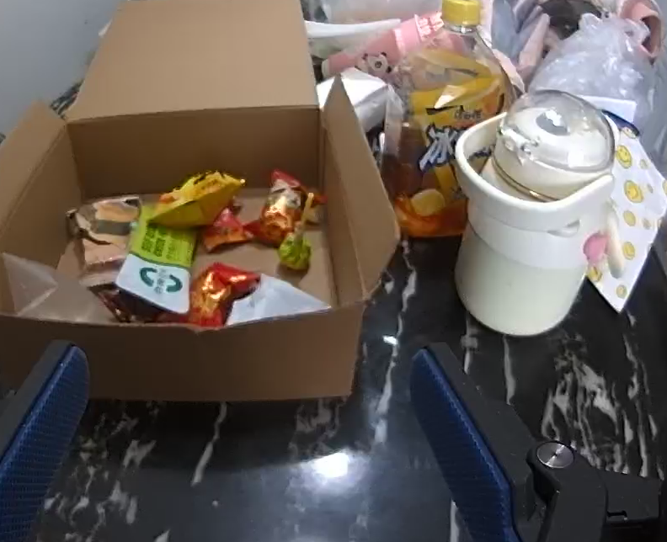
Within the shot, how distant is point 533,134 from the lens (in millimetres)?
284

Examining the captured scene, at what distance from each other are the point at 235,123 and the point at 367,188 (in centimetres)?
18.6

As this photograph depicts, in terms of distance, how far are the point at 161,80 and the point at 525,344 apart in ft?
1.288

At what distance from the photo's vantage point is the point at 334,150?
0.376 m

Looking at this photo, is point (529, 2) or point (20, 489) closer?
point (20, 489)

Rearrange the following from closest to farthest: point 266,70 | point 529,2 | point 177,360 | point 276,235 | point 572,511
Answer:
1. point 572,511
2. point 177,360
3. point 276,235
4. point 266,70
5. point 529,2

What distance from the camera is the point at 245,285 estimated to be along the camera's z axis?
36.8 cm

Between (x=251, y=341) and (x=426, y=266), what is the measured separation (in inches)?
7.78

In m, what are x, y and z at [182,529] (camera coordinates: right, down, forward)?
(-0.078, 0.147, 0.256)

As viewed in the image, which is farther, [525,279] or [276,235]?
[276,235]

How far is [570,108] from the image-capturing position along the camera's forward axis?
0.294 metres

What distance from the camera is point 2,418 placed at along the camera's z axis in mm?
81

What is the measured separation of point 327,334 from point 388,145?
0.205 meters

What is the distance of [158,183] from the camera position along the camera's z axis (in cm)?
46.8

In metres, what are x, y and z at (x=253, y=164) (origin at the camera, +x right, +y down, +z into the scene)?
(-0.073, -0.098, 0.469)

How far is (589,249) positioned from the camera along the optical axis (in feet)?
0.986

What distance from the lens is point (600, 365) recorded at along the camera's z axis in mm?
350

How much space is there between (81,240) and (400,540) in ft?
1.053

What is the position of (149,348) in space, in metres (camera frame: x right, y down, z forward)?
(-0.098, 0.043, 0.266)

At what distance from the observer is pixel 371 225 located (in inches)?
11.43

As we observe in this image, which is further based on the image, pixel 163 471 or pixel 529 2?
pixel 529 2

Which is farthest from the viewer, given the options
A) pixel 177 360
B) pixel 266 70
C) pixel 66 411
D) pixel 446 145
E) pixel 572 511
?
pixel 266 70

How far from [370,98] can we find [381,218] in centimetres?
30.1
